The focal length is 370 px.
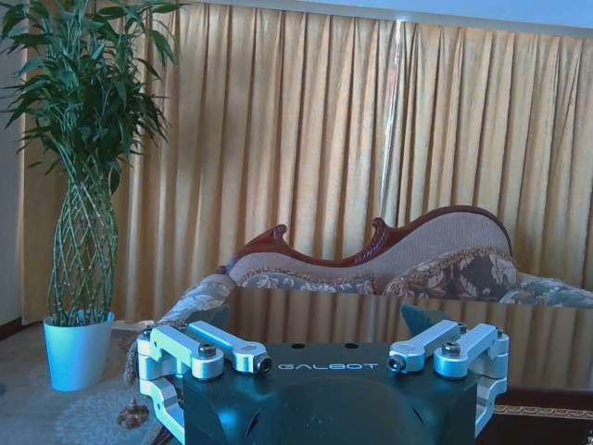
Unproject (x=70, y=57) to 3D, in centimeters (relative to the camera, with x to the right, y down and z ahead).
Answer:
(-106.8, -80.3, 170.3)

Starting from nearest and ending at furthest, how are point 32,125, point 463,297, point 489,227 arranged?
point 463,297, point 489,227, point 32,125

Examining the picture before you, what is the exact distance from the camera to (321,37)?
2.542m

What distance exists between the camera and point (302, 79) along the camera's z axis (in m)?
2.562

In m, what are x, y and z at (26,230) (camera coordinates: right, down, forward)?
(-1.876, 0.020, 2.500)

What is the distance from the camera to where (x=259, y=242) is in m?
2.083

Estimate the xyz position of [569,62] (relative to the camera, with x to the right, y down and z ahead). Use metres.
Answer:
(1.994, -1.210, 2.654)

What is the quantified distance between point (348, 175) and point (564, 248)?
173.9 centimetres

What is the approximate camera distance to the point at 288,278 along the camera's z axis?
1.847 m

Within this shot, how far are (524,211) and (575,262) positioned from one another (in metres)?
0.537

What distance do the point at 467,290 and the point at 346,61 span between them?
1735 millimetres

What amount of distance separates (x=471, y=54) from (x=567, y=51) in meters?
0.718

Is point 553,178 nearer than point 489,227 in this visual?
No

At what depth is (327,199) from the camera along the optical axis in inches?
103.24

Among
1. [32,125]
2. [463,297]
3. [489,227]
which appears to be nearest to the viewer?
[463,297]

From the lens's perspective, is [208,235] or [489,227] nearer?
[489,227]

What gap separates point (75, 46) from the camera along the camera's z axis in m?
1.753

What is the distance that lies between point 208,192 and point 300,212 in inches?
26.39

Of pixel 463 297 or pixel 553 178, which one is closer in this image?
pixel 463 297

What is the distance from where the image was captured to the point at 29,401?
5.682 ft

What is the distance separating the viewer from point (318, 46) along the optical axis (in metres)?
2.546

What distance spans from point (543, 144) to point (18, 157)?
146.41 inches

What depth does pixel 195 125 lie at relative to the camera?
8.371ft
